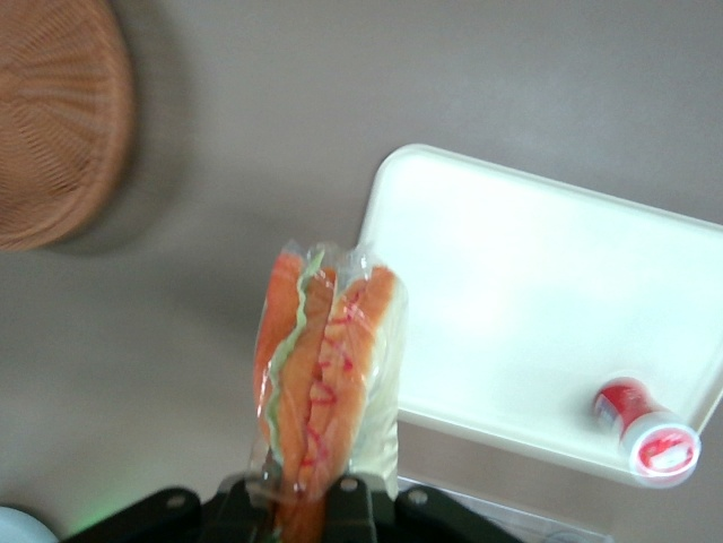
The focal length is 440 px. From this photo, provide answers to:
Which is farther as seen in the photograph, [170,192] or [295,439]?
[170,192]

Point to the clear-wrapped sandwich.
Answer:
(324, 362)

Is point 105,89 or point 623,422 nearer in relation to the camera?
point 105,89

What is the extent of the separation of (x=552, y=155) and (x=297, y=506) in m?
0.37

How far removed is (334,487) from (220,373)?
401 millimetres

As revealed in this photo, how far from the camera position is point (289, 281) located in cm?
17.0

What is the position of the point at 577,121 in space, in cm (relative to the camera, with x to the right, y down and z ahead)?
(18.7, -13.6, 38.1)

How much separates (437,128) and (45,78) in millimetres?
359

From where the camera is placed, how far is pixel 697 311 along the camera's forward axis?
1.351ft

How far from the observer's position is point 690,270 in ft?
1.32

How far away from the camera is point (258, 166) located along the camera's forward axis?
1.374 ft

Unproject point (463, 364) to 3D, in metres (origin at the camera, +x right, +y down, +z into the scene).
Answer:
(0.101, 0.089, 0.448)

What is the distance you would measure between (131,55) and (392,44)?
24.1 cm

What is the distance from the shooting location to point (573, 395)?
17.53 inches

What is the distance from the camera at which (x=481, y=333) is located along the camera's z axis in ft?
1.44

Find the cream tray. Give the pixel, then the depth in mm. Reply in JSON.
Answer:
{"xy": [531, 294], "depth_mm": 423}

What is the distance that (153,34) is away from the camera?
0.40 m

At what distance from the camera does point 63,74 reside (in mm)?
394

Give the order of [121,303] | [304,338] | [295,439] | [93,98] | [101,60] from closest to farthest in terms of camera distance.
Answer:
[295,439], [304,338], [101,60], [93,98], [121,303]
